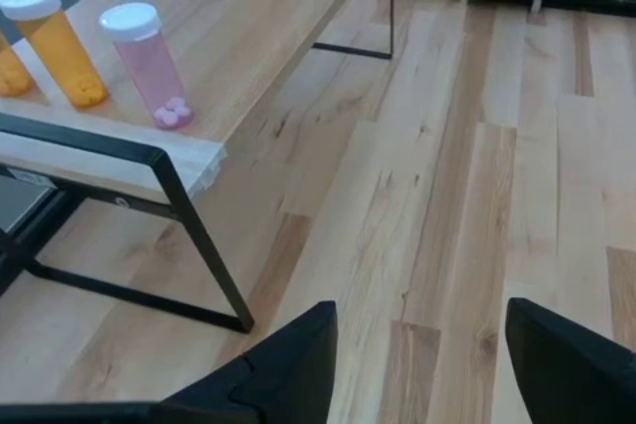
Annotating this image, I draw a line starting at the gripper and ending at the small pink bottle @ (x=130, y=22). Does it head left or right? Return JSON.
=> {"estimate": "left"}
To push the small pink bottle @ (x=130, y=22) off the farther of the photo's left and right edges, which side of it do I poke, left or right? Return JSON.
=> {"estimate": "left"}
